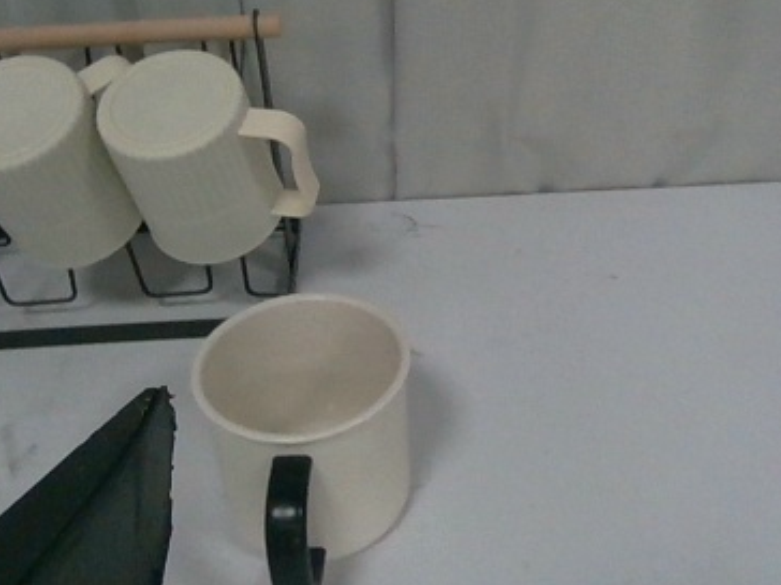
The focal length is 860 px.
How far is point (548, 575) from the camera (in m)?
0.38
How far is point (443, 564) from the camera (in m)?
0.38
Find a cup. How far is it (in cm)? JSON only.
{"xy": [297, 382], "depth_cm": 43.6}
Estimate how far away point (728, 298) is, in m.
0.54
